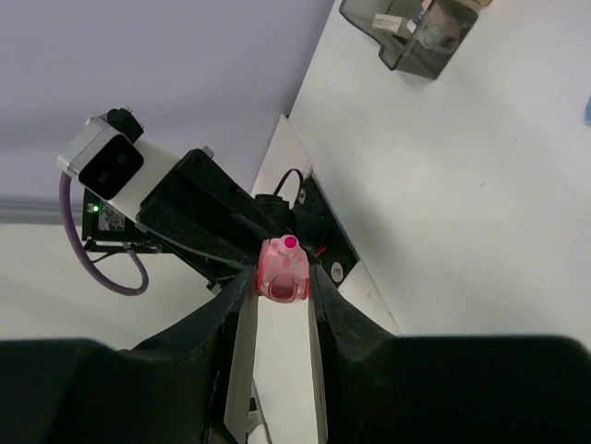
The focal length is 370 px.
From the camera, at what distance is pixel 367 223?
0.50 metres

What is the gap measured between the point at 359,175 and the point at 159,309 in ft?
2.92

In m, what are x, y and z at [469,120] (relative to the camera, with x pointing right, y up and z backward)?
(0.174, 0.105, -0.366)

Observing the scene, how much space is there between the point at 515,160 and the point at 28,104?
70.3cm

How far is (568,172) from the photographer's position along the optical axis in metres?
0.28

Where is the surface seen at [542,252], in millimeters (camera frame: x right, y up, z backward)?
(204, -24, -301)

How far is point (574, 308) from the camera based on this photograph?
278mm

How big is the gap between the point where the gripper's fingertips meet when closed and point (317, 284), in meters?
0.03

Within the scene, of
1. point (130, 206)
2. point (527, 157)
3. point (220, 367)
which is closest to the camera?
point (220, 367)

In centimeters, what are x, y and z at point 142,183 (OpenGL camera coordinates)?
(-11.2, 3.0, -26.3)

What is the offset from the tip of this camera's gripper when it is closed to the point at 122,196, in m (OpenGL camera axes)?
(-0.120, 0.039, -0.111)

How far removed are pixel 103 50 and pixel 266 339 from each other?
616mm

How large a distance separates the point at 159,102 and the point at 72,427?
0.71 m

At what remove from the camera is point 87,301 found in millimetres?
1028

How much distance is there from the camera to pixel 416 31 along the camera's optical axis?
352 mm

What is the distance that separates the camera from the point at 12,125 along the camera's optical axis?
606 millimetres

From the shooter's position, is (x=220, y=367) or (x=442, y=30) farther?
(x=442, y=30)

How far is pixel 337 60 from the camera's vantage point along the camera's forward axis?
0.58 m

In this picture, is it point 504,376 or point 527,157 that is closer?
point 504,376

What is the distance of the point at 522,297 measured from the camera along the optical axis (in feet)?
1.03

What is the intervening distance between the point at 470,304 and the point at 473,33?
0.893ft

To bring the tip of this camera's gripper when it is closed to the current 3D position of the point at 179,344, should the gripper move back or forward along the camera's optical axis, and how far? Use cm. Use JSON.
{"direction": "back", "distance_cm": 7.7}

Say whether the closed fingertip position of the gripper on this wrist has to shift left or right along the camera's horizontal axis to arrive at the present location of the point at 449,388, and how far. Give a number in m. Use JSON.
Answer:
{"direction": "right", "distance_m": 0.018}

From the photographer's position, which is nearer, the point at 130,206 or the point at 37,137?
the point at 130,206

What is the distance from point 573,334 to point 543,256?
0.205 ft

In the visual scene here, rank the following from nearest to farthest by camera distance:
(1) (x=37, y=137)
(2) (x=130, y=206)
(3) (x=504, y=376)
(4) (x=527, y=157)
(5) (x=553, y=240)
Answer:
1. (3) (x=504, y=376)
2. (2) (x=130, y=206)
3. (5) (x=553, y=240)
4. (4) (x=527, y=157)
5. (1) (x=37, y=137)

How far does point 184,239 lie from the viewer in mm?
254
